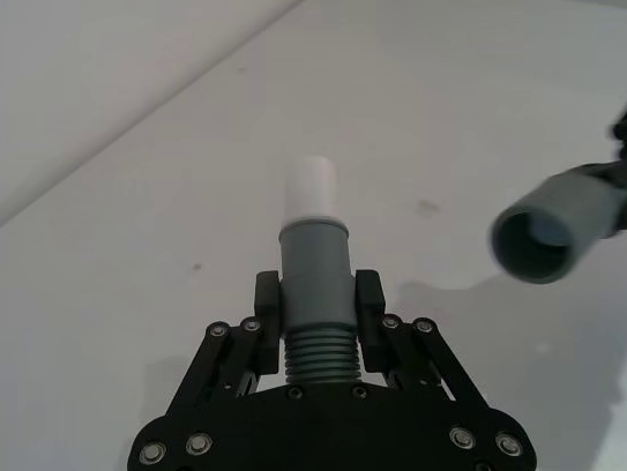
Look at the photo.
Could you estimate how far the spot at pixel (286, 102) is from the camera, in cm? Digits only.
44.2
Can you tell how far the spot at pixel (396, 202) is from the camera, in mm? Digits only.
352
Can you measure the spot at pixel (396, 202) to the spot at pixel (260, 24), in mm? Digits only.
324
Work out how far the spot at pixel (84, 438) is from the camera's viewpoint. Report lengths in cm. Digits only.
21.6
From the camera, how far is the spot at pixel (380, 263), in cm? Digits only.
30.8
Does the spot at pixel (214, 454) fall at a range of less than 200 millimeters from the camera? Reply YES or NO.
YES
